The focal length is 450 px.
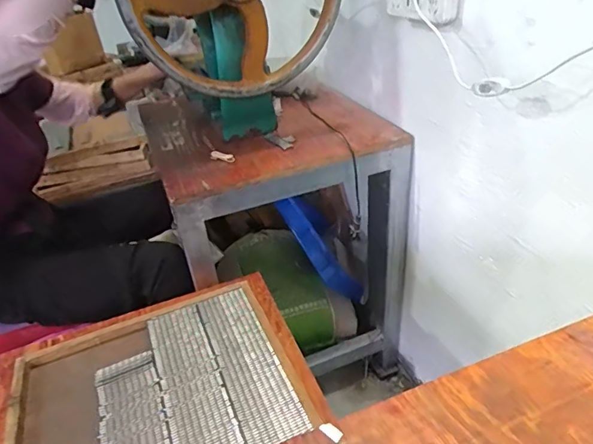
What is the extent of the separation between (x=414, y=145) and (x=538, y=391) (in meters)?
0.615

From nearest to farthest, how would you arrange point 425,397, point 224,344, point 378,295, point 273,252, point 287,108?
point 425,397 → point 224,344 → point 287,108 → point 378,295 → point 273,252

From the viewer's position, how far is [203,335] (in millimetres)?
735

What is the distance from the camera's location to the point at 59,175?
4.184 feet

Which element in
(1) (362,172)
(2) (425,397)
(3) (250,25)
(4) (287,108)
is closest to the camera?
(2) (425,397)

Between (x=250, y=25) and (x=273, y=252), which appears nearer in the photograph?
(x=250, y=25)

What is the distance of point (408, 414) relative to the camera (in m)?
0.396

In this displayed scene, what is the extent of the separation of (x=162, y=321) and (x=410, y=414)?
0.497m

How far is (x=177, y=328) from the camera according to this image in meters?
0.749

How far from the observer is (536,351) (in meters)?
0.439

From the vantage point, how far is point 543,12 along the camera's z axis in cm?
57.8

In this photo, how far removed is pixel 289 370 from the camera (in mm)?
679

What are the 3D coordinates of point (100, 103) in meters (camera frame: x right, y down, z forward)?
(-0.486, -0.294, 1.110)

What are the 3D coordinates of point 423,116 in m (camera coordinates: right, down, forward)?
(0.259, -0.215, 0.912)

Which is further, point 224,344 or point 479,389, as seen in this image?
point 224,344

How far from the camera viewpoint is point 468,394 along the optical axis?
1.339 ft

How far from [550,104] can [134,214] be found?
1007 millimetres

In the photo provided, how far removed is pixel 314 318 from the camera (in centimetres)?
122.5

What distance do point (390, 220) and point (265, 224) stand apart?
549 mm

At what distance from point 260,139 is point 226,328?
1.384ft

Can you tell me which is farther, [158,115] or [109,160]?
[109,160]

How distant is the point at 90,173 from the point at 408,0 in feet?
3.286

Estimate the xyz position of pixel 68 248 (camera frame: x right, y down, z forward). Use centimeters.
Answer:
(-48.9, 5.7, 95.8)
